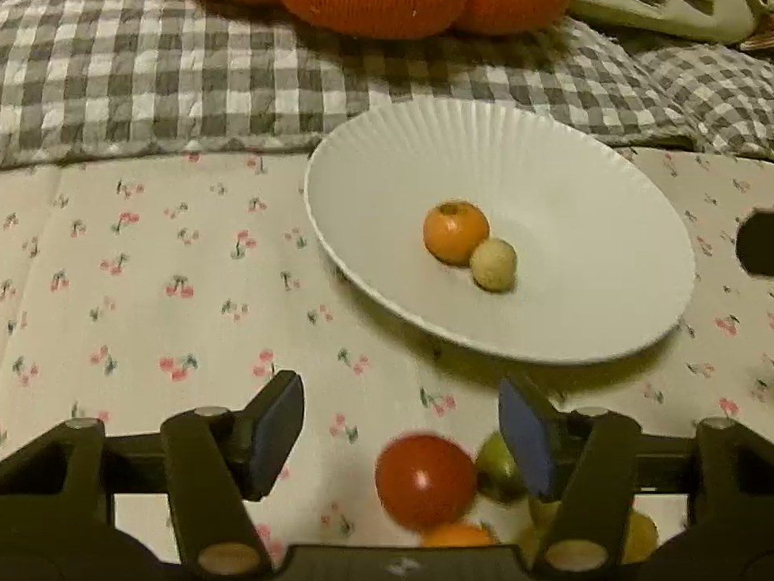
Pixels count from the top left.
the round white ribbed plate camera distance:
30.6 centimetres
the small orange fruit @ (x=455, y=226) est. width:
3.0 centimetres
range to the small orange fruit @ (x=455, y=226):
30.2 centimetres
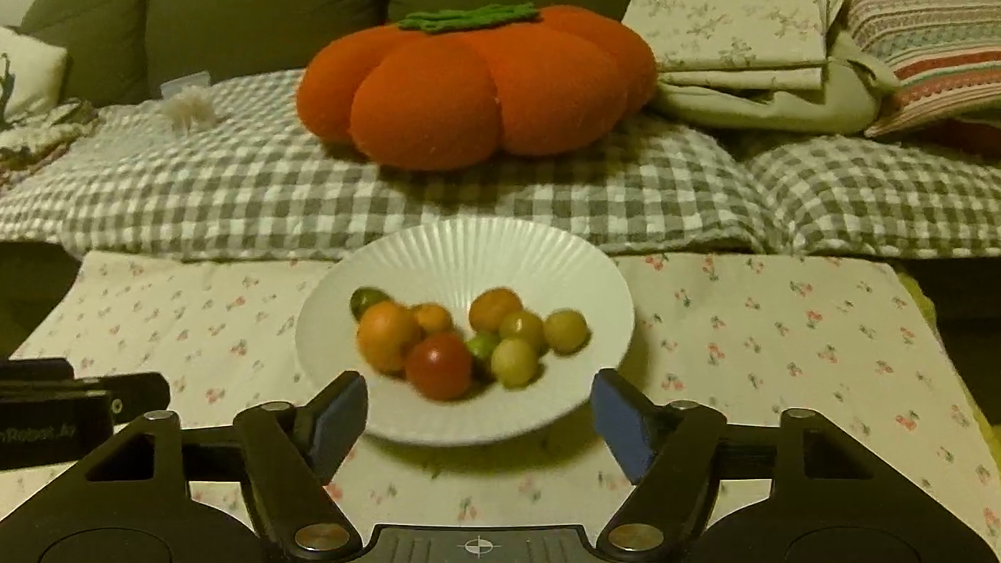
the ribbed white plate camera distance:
40.2 centimetres
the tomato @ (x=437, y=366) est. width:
3.6 centimetres
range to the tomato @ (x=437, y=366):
28.8 centimetres
